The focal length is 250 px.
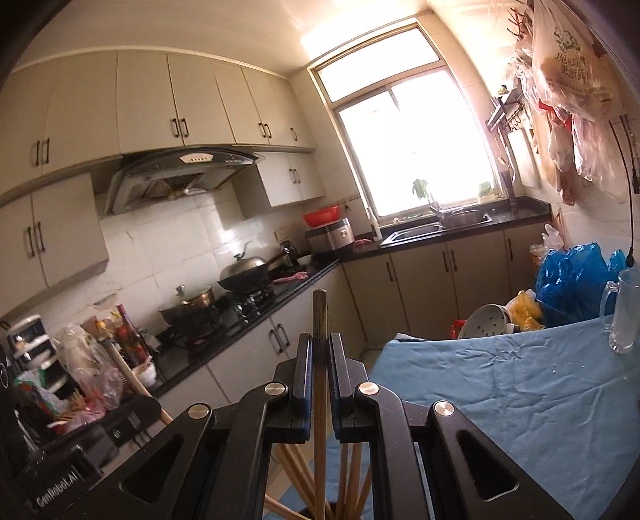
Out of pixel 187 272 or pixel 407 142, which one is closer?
pixel 187 272

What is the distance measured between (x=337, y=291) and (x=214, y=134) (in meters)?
1.25

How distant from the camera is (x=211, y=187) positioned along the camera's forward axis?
1483mm

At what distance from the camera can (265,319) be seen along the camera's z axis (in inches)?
43.32

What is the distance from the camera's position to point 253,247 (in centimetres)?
181.5

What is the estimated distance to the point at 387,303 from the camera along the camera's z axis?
1.64 metres

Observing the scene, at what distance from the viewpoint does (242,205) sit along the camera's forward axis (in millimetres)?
1732

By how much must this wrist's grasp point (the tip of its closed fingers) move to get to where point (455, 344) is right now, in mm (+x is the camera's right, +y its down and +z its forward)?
(331, 126, 372)

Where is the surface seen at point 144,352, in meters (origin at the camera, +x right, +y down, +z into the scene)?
(-0.677, 0.301, 0.764)

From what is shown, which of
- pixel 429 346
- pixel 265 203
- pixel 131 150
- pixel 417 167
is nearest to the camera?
pixel 429 346

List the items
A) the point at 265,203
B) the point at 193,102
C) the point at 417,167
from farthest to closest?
the point at 417,167 > the point at 265,203 > the point at 193,102

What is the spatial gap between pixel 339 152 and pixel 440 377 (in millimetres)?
2000

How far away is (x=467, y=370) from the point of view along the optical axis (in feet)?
1.34

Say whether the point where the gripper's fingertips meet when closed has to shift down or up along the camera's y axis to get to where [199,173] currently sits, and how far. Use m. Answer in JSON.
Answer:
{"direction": "up", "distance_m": 0.600}

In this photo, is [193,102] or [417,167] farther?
[417,167]

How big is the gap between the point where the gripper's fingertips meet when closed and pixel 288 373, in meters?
0.04

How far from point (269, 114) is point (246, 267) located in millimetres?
1231

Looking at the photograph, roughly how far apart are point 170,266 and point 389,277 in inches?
53.63

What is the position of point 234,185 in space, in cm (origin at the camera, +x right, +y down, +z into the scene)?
(-61.3, -68.4, 169.5)

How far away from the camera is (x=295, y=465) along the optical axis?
0.642 feet

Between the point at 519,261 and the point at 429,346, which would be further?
the point at 519,261

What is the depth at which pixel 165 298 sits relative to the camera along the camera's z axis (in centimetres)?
120.7

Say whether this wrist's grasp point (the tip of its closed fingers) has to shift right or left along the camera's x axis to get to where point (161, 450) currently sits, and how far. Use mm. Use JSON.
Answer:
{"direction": "left", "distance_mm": 45}

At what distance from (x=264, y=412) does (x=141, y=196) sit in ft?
4.65

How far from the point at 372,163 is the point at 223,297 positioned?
1.64 metres

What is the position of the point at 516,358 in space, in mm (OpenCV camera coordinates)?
(417, 171, 359)

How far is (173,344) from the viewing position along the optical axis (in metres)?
1.03
